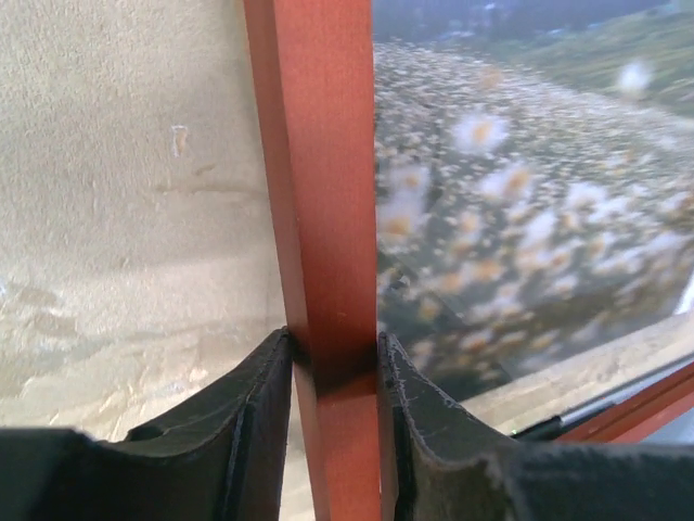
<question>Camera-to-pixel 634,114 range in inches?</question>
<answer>8.2 in</answer>
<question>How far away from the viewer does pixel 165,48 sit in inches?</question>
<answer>5.0 in</answer>
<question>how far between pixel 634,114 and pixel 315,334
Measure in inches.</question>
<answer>7.3 in</answer>
